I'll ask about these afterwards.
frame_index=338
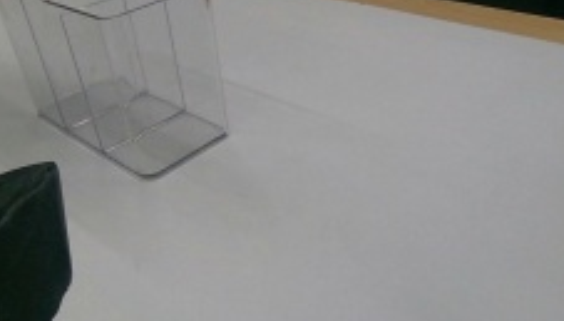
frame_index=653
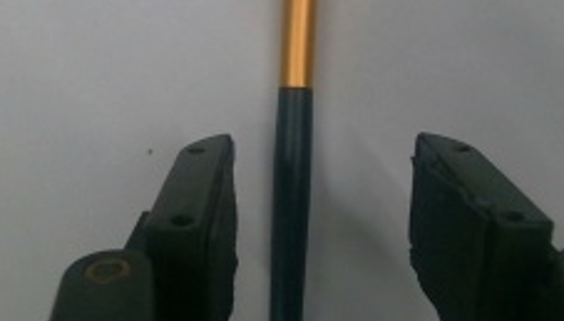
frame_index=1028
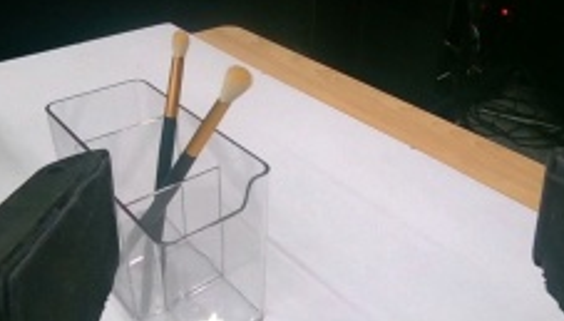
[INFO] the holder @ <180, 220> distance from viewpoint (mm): 280
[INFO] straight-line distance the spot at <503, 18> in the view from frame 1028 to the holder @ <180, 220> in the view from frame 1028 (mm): 2019
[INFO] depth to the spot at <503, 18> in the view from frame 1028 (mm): 2008
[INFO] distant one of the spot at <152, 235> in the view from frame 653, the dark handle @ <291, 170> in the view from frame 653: dark handle @ <291, 170> in the view from frame 653
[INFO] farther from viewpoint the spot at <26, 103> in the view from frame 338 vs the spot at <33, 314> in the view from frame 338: spot at <26, 103> in the view from frame 338
